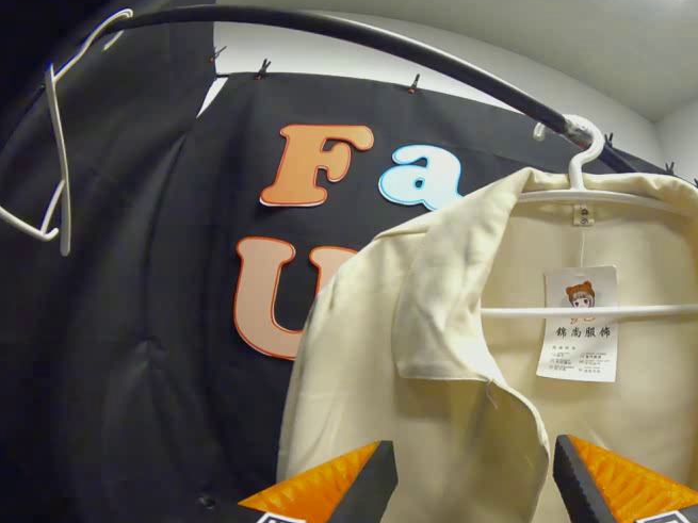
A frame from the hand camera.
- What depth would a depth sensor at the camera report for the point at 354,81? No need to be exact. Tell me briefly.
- Depth: 1.06 m.
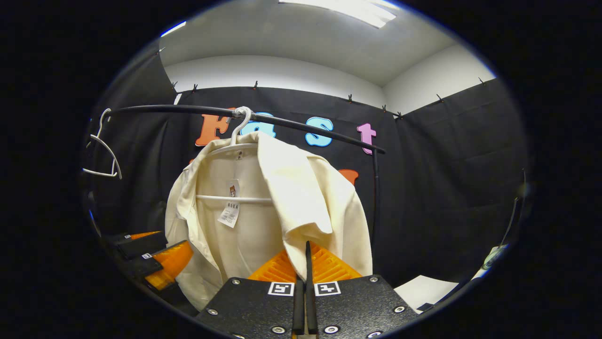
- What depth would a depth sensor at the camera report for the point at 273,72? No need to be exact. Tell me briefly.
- Depth: 1.42 m.
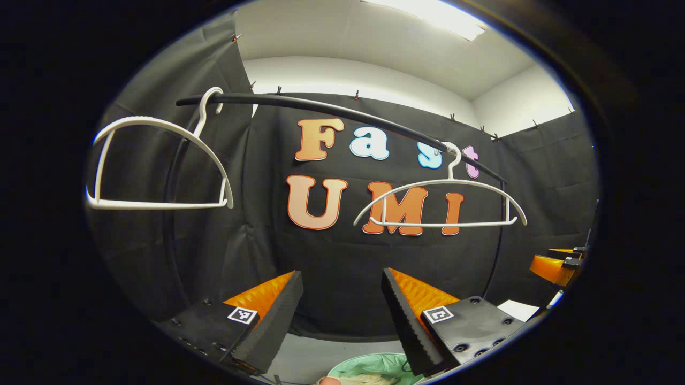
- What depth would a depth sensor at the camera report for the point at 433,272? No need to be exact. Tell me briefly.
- Depth: 0.76 m.
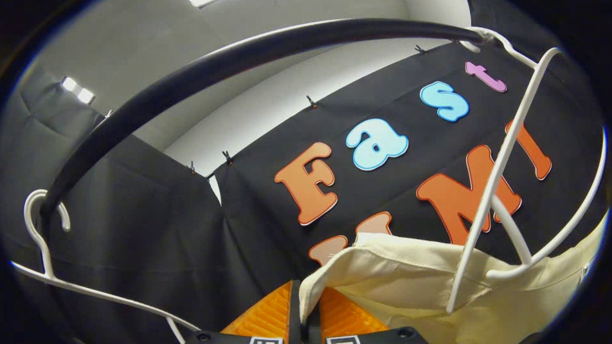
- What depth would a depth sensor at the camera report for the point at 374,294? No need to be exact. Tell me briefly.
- Depth: 0.12 m.
